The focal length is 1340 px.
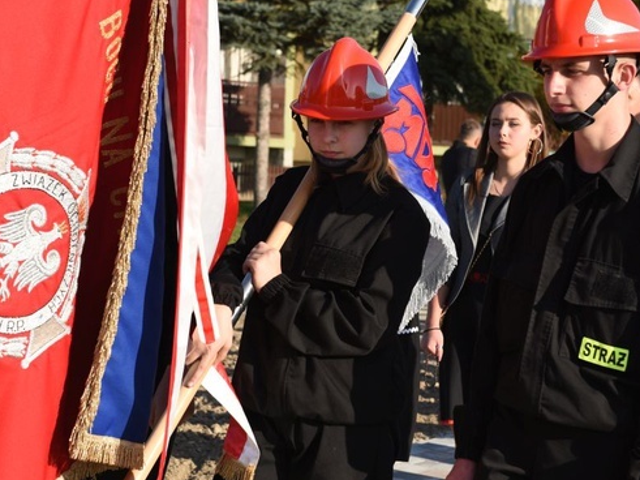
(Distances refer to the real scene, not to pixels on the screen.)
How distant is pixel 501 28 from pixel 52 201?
29.5m

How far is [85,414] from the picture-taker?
149 inches

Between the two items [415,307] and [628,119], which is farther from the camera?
[415,307]

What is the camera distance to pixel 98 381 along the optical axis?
3.80 meters

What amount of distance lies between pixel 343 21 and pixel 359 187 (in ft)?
77.4

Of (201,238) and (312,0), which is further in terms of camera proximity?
(312,0)

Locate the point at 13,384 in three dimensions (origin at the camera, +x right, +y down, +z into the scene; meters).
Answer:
(-0.83, 0.39, 3.65)

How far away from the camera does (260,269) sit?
4.11m

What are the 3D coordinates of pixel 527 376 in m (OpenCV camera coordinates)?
(0.52, 0.34, 3.34)

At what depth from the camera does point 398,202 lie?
168 inches

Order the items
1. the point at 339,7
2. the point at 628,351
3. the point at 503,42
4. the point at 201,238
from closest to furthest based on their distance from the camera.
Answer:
the point at 628,351, the point at 201,238, the point at 339,7, the point at 503,42

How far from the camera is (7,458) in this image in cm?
364

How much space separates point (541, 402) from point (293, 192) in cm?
143

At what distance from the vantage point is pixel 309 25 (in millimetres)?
27629

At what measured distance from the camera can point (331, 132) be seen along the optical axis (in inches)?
169

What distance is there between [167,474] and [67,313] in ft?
12.9

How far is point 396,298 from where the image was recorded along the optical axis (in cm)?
416

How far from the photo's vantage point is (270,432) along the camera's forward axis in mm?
4147

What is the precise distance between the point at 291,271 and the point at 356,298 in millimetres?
272

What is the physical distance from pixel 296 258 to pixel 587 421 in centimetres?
129

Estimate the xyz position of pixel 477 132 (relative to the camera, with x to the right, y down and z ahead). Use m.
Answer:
(1.51, -1.03, 12.80)

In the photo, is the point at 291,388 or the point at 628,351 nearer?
the point at 628,351

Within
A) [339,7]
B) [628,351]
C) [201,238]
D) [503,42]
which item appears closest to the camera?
[628,351]
